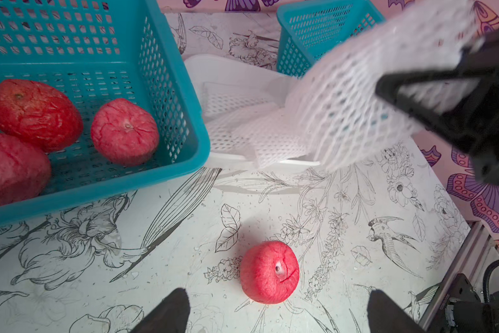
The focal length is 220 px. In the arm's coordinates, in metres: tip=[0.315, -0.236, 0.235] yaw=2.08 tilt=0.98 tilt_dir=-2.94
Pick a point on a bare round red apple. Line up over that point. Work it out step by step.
Bare round red apple: at (269, 265)
Going straight down, the gripper lands at: (209, 294)
Offset right in the image ≈ 0.054 m
Offset up in the image ≈ 0.029 m
Image right, in the arm's axes = (cos(yaw), sin(yaw)) = (cos(2.08), sin(2.08)) = (-0.487, 0.873)
Image up, in the arm's axes = (-sin(yaw), cos(yaw)) = (-0.873, -0.487)
Move = offset right × image right + offset up × image up = 0.054 × (-0.487, 0.873) + 0.029 × (-0.873, -0.487) = (-0.052, 0.033) m
New position = tip + move = (0.315, -0.236) + (-0.052, 0.033) = (0.263, -0.203) m
Distance to move = √((-0.052)² + 0.033²) = 0.062 m
Already lined up (within 0.02 m)? 0.062 ≥ 0.02, so no
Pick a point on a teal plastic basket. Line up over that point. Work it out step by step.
Teal plastic basket: at (86, 41)
Going straight down, the gripper lands at: (209, 294)
Offset right in the image ≈ -0.207 m
Offset up in the image ≈ 0.290 m
Image right, in the arm's axes = (cos(yaw), sin(yaw)) = (cos(2.08), sin(2.08)) = (-0.487, 0.873)
Image up, in the arm's axes = (-sin(yaw), cos(yaw)) = (-0.873, -0.487)
Move = offset right × image right + offset up × image up = -0.207 × (-0.487, 0.873) + 0.290 × (-0.873, -0.487) = (-0.152, -0.322) m
New position = tip + move = (0.315, -0.236) + (-0.152, -0.322) = (0.163, -0.558) m
Distance to move = √((-0.152)² + (-0.322)²) = 0.356 m
Already lined up (within 0.02 m)? 0.356 ≥ 0.02, so no
